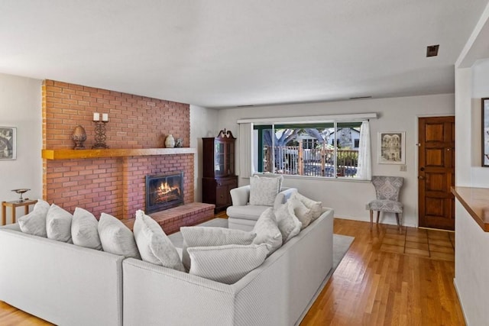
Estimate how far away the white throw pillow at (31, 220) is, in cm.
260.4
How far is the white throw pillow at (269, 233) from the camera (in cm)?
229.9
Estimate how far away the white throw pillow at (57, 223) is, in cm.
243.6
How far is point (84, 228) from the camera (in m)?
2.295
